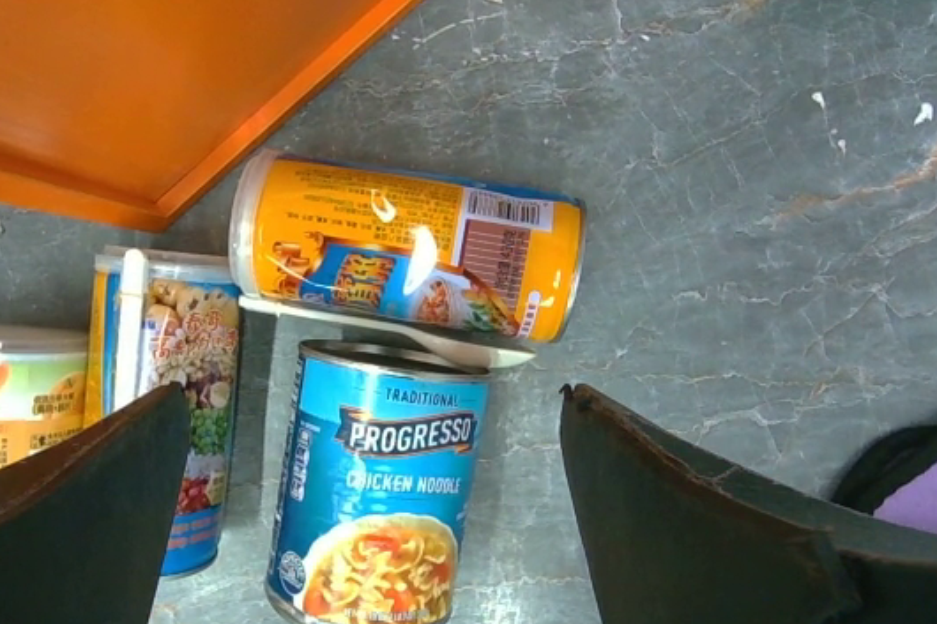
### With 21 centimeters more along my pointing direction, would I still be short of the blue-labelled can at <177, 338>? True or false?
false

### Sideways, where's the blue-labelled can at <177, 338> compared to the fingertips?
left by 8.4 centimeters

